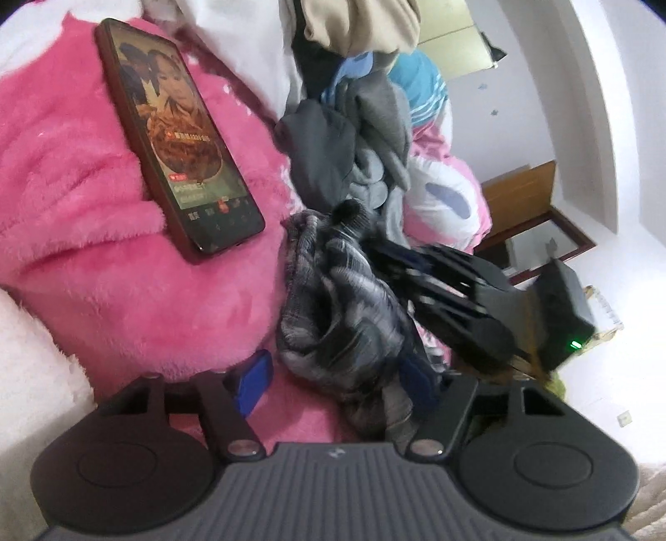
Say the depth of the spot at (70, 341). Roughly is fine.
73 millimeters.
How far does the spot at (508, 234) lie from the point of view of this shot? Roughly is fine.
2949 millimeters.
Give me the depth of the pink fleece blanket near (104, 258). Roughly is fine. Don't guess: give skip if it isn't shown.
87 millimeters.
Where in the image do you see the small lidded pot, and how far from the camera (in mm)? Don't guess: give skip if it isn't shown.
skip
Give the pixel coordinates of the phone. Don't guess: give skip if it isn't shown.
(179, 142)
